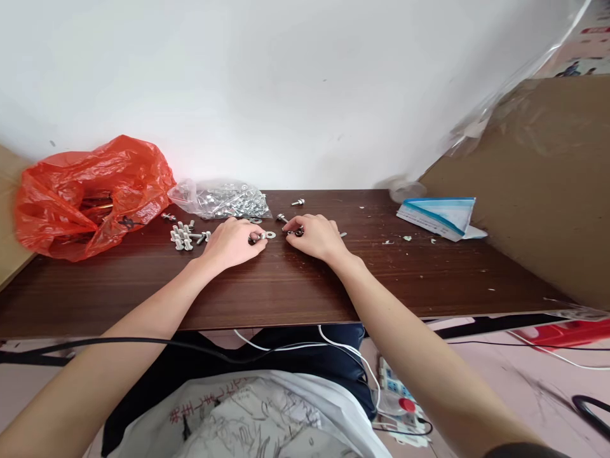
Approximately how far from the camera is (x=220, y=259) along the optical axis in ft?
0.794

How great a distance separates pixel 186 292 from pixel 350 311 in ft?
0.695

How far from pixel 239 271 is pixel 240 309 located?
71 millimetres

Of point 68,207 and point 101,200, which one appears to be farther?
point 101,200

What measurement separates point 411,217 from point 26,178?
2.228 feet

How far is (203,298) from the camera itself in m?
0.242

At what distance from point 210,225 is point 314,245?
0.671 feet

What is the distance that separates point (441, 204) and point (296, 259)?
0.321m

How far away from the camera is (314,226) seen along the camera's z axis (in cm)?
33.1

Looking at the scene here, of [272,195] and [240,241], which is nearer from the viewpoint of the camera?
[240,241]

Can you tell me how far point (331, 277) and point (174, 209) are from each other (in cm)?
33.3

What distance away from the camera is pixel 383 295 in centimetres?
27.8

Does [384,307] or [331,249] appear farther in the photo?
[331,249]

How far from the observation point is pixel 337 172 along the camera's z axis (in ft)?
1.753

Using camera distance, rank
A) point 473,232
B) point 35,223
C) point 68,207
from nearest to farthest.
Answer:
point 35,223, point 68,207, point 473,232

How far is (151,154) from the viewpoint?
291 millimetres

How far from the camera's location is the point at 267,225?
0.399 meters

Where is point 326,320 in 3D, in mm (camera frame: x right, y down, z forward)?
(24, 151, 272)

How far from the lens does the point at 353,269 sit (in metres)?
0.292

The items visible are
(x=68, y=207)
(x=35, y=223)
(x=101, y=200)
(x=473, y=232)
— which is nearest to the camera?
(x=35, y=223)

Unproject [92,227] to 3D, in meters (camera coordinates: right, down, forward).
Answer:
(-0.354, -0.004, 0.261)

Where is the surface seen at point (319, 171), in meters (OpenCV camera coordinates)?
(0.029, -0.179, 0.514)

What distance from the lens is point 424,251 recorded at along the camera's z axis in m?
0.447
